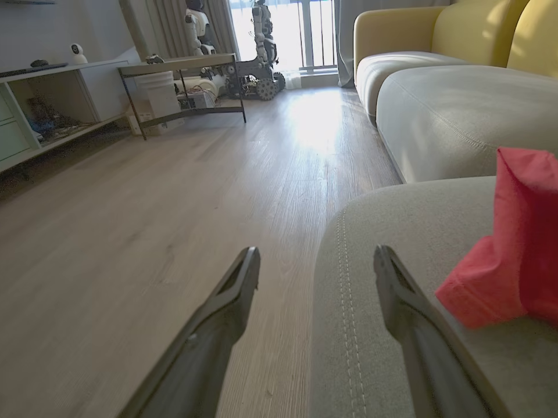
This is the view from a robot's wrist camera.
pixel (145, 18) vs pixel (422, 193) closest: Pixel (422, 193)
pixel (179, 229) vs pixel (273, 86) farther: Pixel (273, 86)
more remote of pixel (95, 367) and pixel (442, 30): Pixel (442, 30)
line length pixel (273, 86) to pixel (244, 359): 2836 millimeters
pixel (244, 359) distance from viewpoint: 560 millimeters
